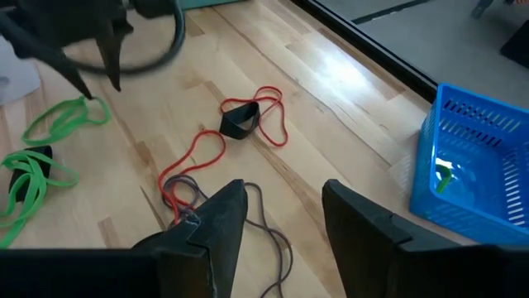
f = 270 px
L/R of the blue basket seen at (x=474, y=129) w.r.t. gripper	right
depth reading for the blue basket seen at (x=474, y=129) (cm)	30.5
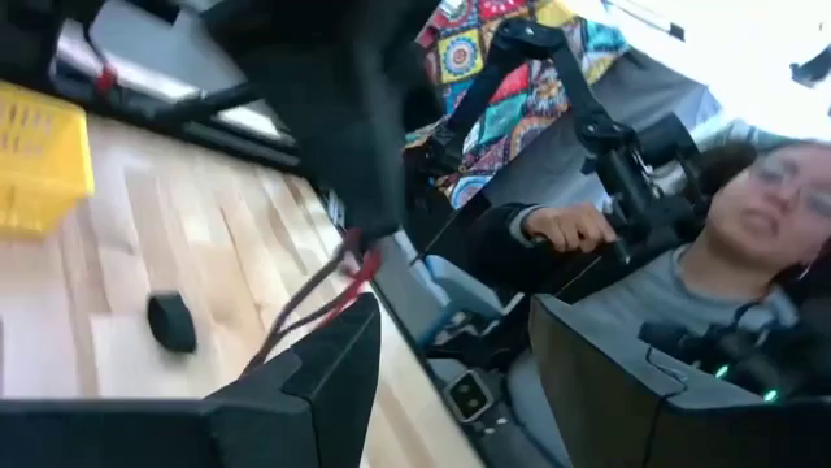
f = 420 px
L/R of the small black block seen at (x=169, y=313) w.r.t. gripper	left
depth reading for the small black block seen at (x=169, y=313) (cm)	31.0
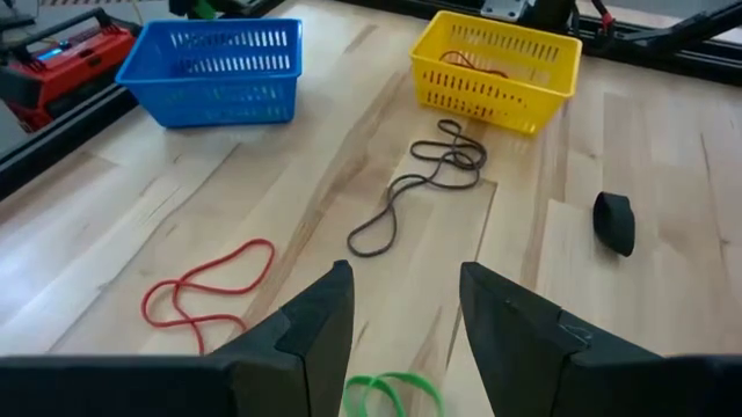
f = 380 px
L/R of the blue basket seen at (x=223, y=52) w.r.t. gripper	left
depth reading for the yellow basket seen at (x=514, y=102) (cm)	34.3
